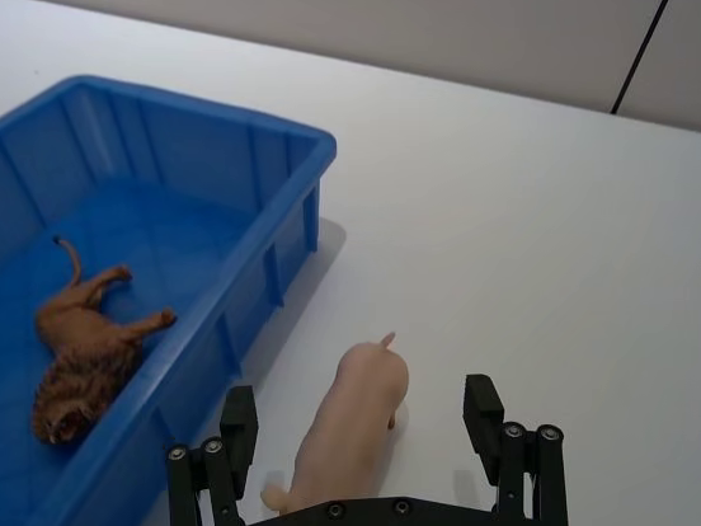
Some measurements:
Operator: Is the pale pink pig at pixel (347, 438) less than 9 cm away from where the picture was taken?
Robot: no
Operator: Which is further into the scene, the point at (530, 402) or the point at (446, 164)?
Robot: the point at (446, 164)
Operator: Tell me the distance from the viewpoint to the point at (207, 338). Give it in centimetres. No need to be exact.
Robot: about 20 cm
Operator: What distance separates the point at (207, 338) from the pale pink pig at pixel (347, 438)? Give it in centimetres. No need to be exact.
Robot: about 7 cm
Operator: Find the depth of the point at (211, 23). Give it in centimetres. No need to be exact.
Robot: about 52 cm
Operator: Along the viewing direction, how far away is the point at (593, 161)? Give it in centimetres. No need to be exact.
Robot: about 39 cm
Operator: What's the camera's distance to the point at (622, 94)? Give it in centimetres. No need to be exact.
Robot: about 44 cm
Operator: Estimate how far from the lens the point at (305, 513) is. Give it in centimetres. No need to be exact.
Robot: about 11 cm
